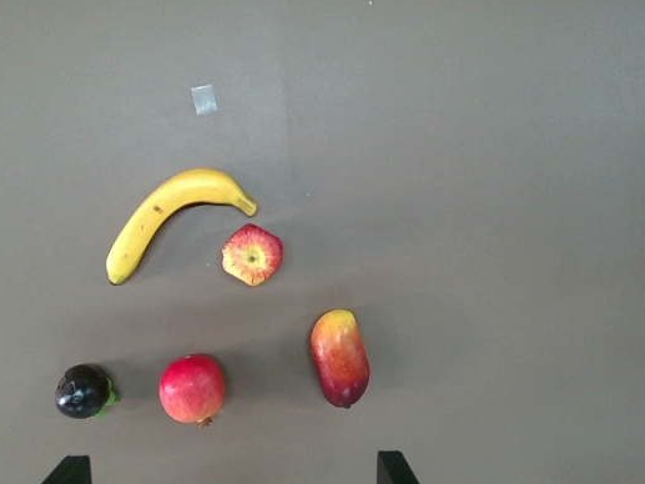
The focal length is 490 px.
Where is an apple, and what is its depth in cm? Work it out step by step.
Position in the image: (252, 255)
Opposite edges: (227, 241), (277, 270)
Apparent size = √((277 - 227)² + (270 - 241)²) = 58 px
Physical size ≈ 6.3 cm
Depth = focal length × physical size / apparent size = 490 × 6.3 / 58 = 53.2 cm
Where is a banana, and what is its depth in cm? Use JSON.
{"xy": [155, 210], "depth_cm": 53.5}
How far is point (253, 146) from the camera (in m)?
0.565
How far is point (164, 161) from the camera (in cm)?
56.3
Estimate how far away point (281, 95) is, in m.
0.555
